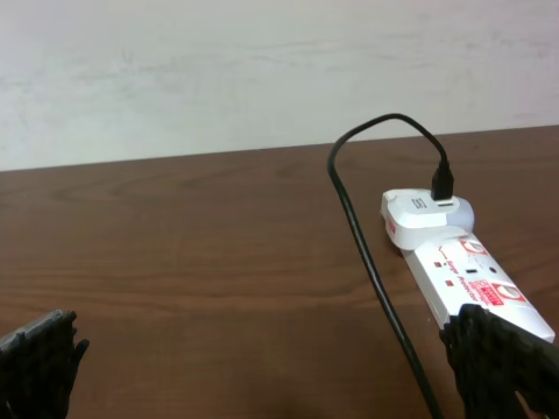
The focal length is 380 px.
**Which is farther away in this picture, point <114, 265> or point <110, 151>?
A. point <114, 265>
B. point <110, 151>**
B.

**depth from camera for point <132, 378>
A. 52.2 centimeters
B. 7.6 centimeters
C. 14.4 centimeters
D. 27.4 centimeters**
D.

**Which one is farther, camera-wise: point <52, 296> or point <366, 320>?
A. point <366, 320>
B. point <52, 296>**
B.

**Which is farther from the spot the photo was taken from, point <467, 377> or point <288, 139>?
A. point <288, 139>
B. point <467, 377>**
A.

